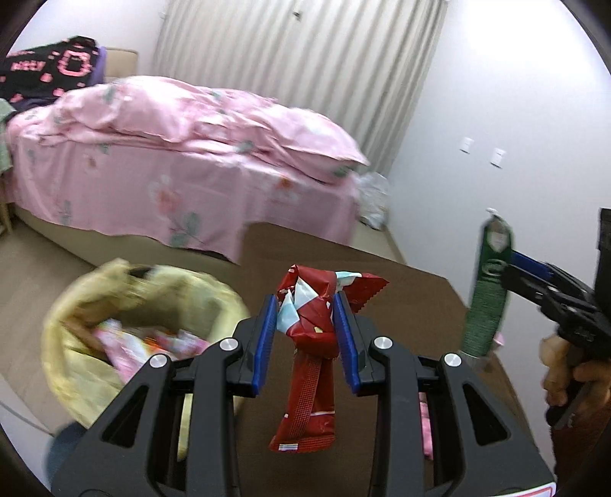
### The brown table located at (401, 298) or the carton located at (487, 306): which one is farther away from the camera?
Checking the brown table located at (401, 298) against the carton located at (487, 306), the farther from the camera turns out to be the brown table.

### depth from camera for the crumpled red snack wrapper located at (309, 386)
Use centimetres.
The camera is separated from the crumpled red snack wrapper located at (309, 386) by 9.8 cm.

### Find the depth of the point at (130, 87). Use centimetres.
The depth of the point at (130, 87) is 36.7 cm.

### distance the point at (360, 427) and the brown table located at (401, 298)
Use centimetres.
A string stretched from the point at (360, 427) to the brown table located at (401, 298) would measure 27.1 cm.

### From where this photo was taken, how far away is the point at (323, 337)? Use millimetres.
The range from the camera to the point at (323, 337) is 104 mm.

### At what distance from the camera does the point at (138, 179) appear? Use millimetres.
Looking through the camera, the point at (138, 179) is about 482 mm away.

